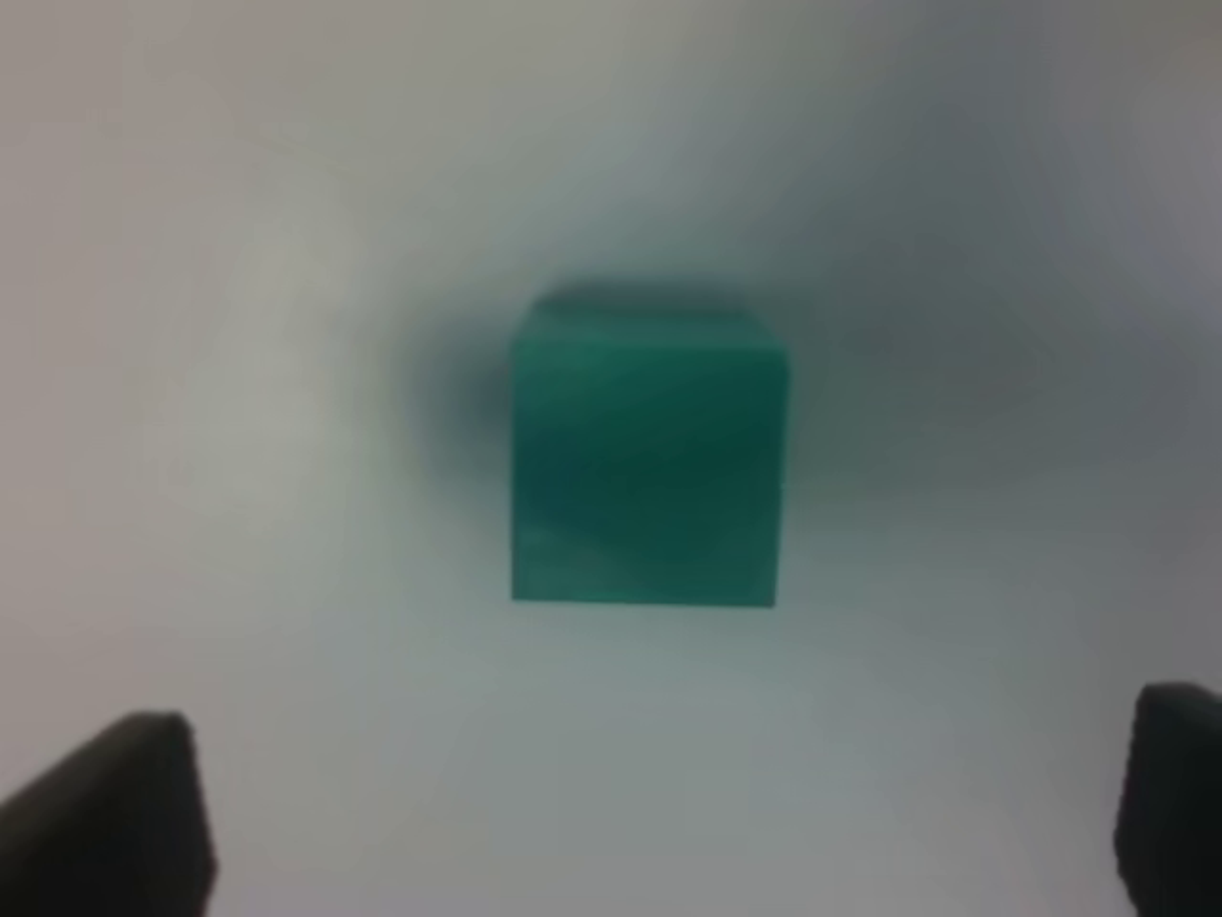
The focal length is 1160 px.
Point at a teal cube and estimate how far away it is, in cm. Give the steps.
Pixel: (648, 461)
Edges: (510, 440), (787, 447)
Apparent size = √((787 - 510)² + (447 - 440)²) = 277 px
Actual size ≈ 4.2 cm
Depth = focal length · actual size / apparent size = 1160 · 4.2 / 277 = 17.6 cm
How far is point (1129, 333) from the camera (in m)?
0.21
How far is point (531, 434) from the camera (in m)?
0.17
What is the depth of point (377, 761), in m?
0.23
